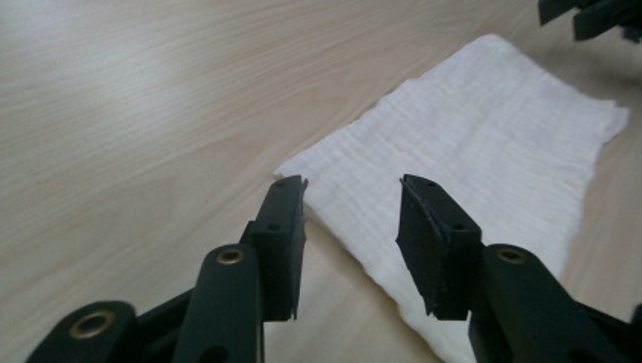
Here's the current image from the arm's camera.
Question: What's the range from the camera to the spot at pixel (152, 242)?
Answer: The camera is 0.156 meters from the spot at pixel (152, 242).

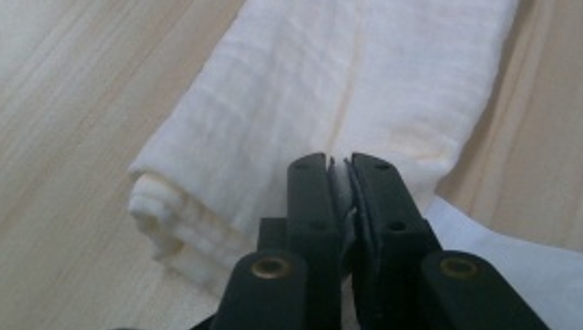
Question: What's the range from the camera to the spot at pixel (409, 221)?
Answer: The camera is 0.077 meters from the spot at pixel (409, 221).

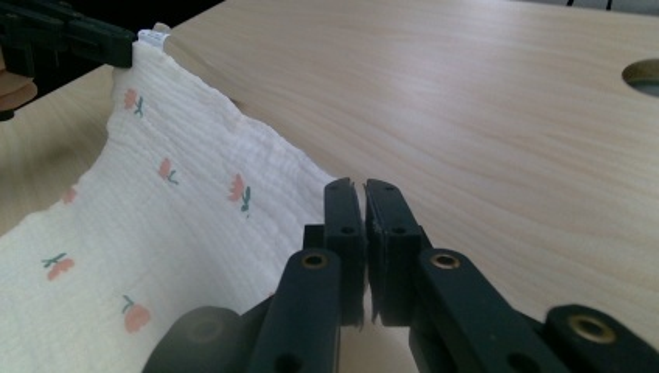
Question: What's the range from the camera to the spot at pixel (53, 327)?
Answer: The camera is 0.197 meters from the spot at pixel (53, 327).

